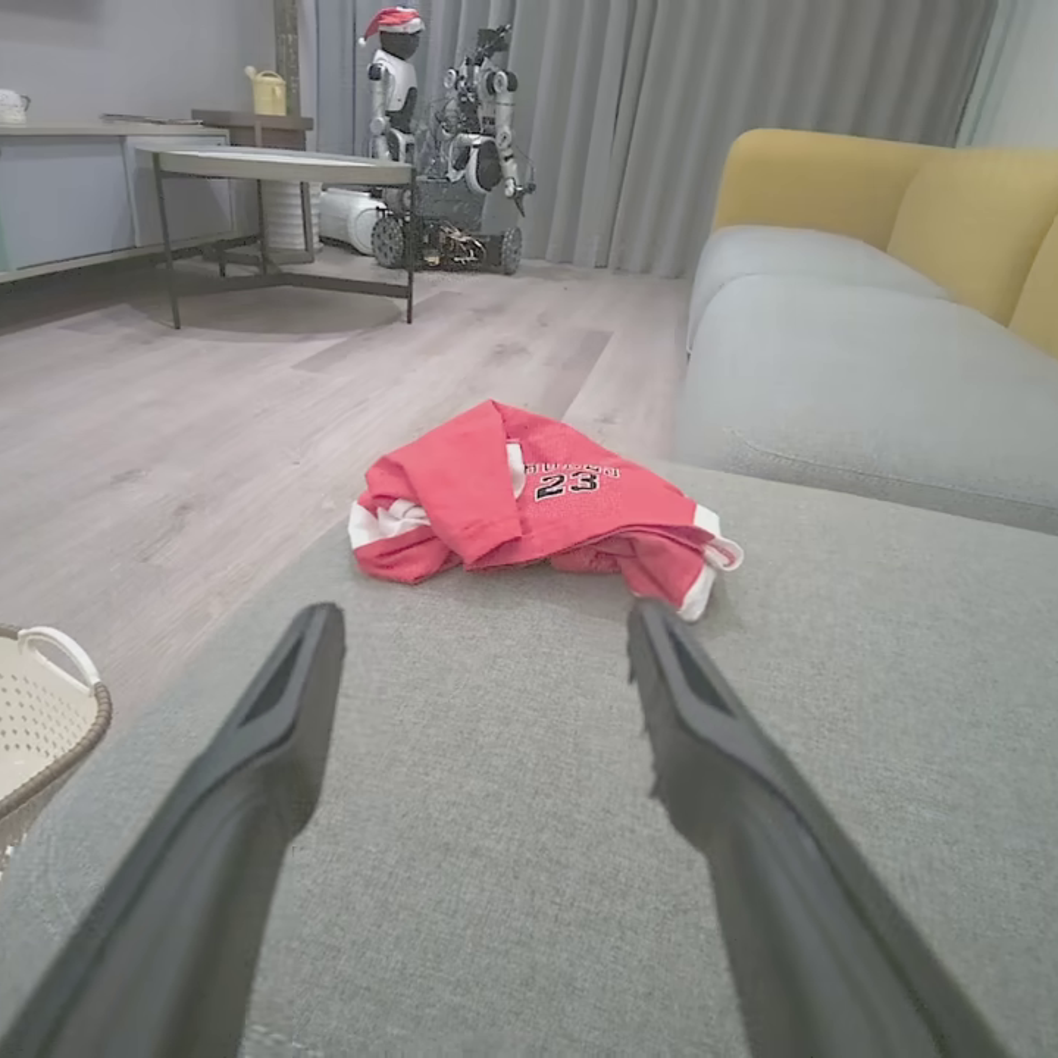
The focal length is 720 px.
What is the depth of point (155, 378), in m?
1.725
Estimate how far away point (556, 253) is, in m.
3.788
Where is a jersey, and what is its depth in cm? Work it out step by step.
Pixel: (541, 509)
Endpoints: (366, 481), (719, 527)
Apparent size = √((719 - 366)² + (527 - 481)²) = 356 px
Real size ≈ 19.8 cm
Depth = focal length × real size / apparent size = 720 × 19.8 / 356 = 40.0 cm
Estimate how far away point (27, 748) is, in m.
0.701
